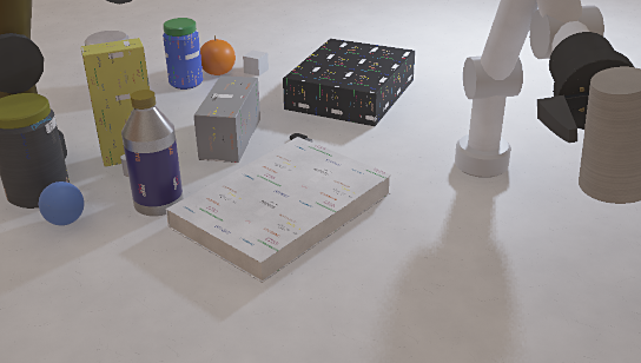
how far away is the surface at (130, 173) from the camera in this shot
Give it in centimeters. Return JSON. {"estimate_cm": 93.3}
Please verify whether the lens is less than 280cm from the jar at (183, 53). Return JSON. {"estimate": true}
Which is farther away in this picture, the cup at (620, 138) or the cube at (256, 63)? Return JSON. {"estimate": "cube"}
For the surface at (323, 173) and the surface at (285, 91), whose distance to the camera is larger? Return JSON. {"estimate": "surface at (285, 91)"}
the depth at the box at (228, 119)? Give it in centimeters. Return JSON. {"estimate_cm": 103.3}
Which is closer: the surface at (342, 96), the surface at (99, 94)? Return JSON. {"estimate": "surface at (99, 94)"}
